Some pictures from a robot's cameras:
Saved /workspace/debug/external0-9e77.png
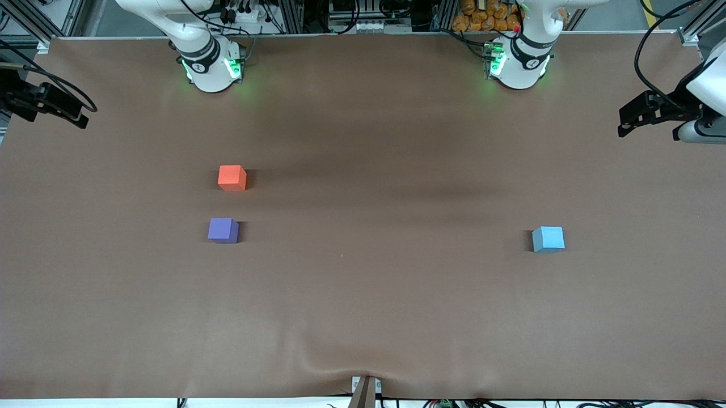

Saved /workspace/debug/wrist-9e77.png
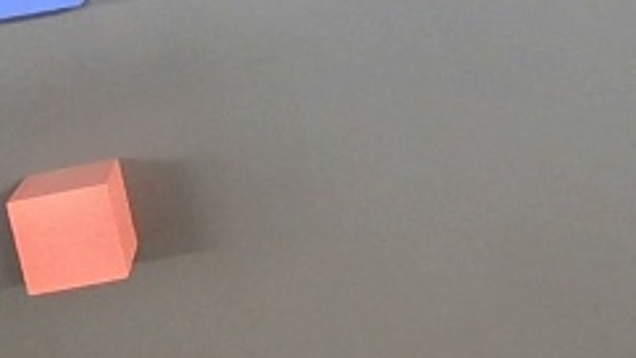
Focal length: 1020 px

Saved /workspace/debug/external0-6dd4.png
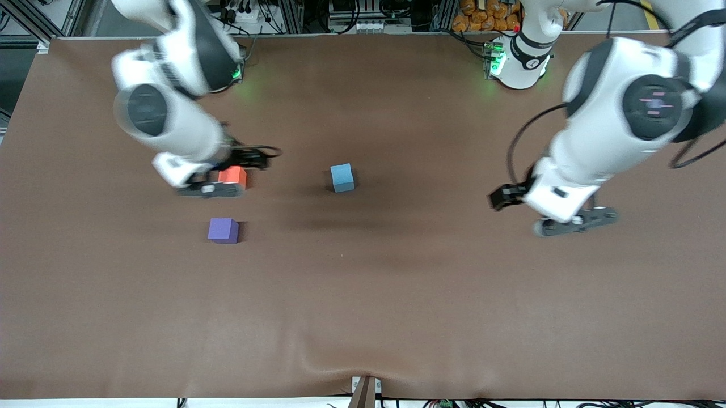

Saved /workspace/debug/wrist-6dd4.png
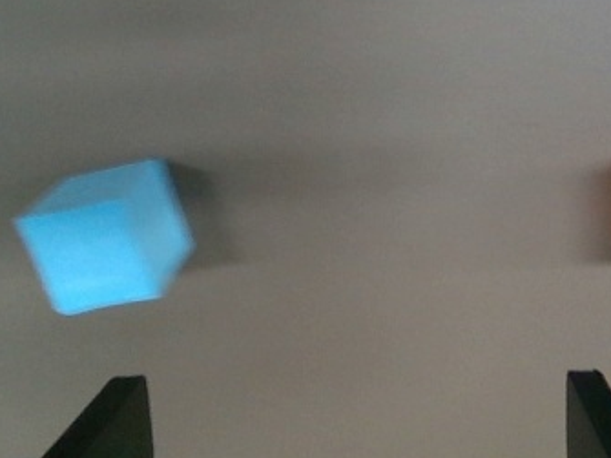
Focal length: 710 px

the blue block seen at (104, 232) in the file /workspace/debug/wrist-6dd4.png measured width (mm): 85
